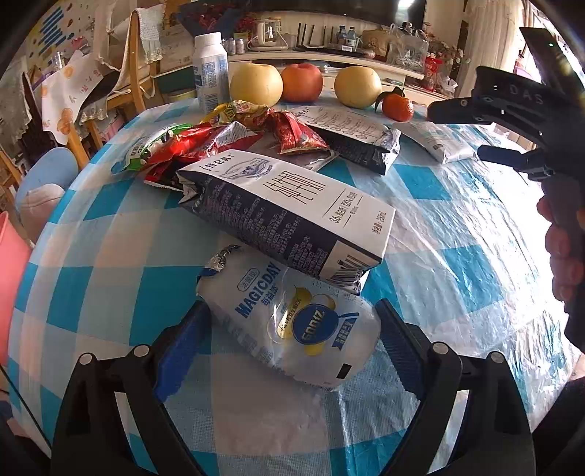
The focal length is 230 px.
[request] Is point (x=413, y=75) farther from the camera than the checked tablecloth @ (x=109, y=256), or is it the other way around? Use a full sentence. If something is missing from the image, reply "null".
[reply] Between the checked tablecloth @ (x=109, y=256) and point (x=413, y=75), the one that lies farther from the camera is point (x=413, y=75).
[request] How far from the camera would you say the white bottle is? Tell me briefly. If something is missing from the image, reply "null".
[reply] The scene depth at the white bottle is 24.0cm.
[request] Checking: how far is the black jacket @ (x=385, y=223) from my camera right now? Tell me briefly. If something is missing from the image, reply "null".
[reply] null
